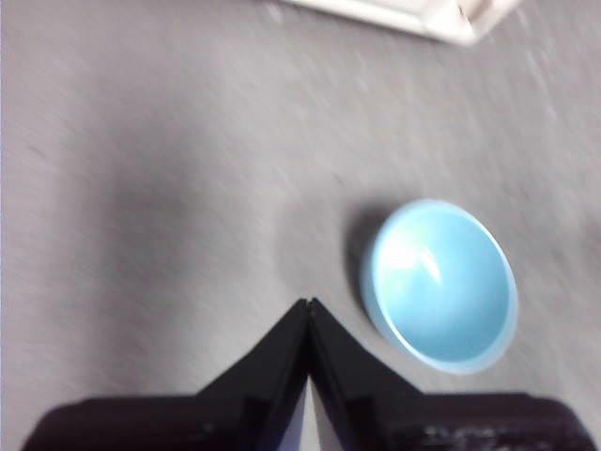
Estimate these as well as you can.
the blue bowl at (x=439, y=293) L/R of the fingertips: right
the blue bowl at (x=439, y=293) ahead of fingertips along the tool axis: 20.6 cm
